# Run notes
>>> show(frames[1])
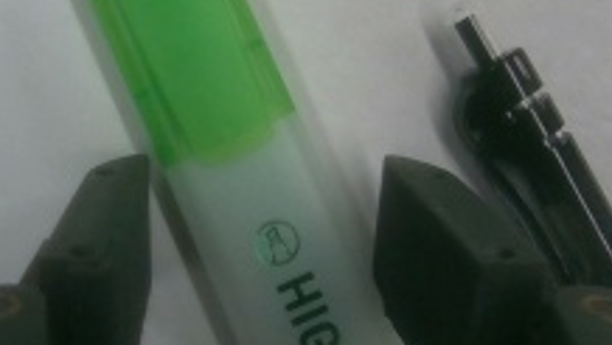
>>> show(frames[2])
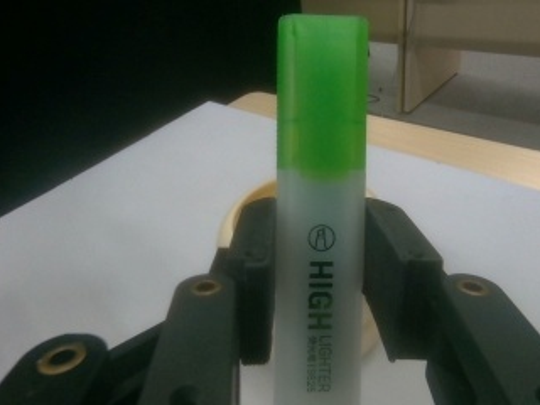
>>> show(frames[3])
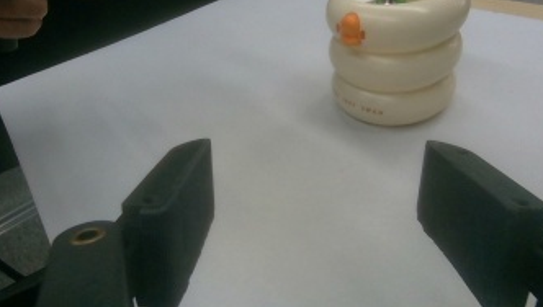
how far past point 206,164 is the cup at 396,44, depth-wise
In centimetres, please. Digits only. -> 13.6
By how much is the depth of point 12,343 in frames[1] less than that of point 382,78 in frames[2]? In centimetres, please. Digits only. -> 206.4
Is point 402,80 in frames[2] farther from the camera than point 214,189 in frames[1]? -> Yes
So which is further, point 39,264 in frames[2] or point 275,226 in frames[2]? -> point 39,264 in frames[2]
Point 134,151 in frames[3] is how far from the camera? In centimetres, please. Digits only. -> 32.0
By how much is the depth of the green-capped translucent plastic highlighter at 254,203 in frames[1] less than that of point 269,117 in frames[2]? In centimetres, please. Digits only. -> 48.2
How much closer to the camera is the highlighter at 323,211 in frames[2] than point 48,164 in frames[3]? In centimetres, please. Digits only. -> 24.6
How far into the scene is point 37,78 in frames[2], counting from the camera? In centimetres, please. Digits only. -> 62.8
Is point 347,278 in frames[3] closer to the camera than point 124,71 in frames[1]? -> No
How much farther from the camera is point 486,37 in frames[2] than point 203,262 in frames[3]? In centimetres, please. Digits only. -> 108.0
